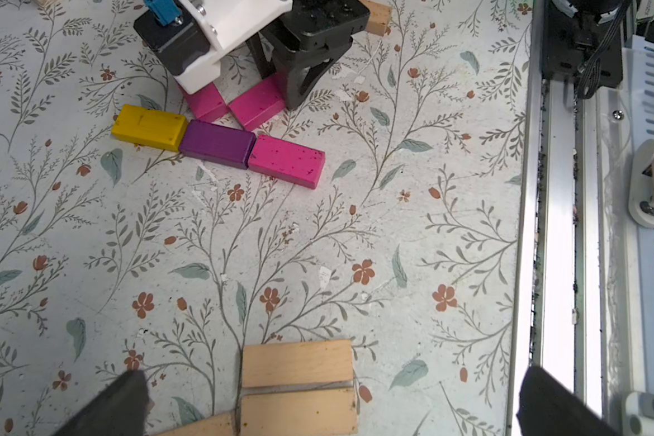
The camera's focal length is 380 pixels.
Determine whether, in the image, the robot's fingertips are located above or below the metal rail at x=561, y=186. below
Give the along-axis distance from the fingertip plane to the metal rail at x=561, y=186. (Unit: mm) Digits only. 215
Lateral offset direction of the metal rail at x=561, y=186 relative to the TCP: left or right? right
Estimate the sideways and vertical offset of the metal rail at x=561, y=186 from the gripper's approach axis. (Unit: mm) right 195, down 65
